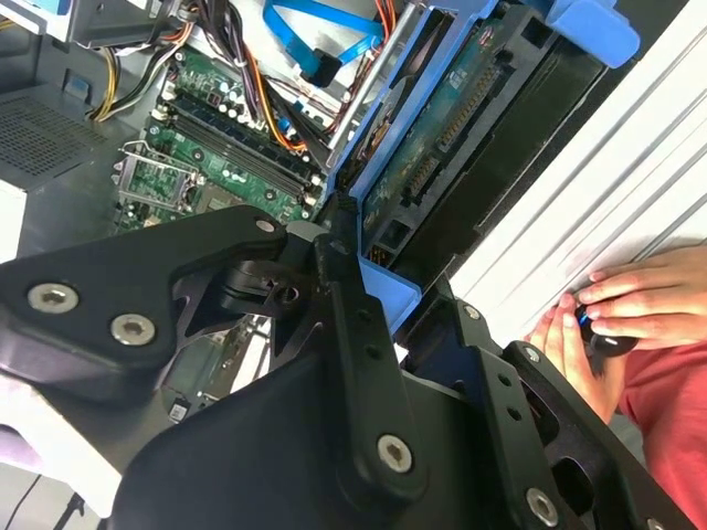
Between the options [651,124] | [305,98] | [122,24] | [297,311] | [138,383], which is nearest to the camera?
[138,383]

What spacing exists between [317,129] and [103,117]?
202 mm

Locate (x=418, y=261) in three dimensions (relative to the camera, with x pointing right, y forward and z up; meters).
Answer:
(0.020, 0.131, 0.001)

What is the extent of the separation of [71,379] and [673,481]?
77.8 centimetres

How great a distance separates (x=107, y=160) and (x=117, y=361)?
1.223 ft

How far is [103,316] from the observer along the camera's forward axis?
6.5 cm

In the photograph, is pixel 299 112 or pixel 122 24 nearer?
pixel 122 24

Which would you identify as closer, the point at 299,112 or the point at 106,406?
the point at 106,406

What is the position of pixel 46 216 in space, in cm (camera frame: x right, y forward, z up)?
(-22.6, 32.2, 3.4)

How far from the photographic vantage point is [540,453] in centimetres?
7.7

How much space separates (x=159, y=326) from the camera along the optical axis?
6.8cm

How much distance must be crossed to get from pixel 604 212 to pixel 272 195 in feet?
1.061

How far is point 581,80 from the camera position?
0.099 meters

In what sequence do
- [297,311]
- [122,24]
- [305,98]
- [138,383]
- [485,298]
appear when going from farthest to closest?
1. [485,298]
2. [305,98]
3. [122,24]
4. [297,311]
5. [138,383]

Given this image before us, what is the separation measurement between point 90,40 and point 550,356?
480 millimetres

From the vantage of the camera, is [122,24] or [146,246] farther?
[122,24]

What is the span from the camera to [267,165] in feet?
1.303

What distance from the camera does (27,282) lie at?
0.208 ft

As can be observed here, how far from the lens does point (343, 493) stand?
6.1cm

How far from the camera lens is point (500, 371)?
0.093m

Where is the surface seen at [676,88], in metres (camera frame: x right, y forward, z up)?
(0.273, 0.363, 0.146)

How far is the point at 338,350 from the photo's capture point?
0.251 ft
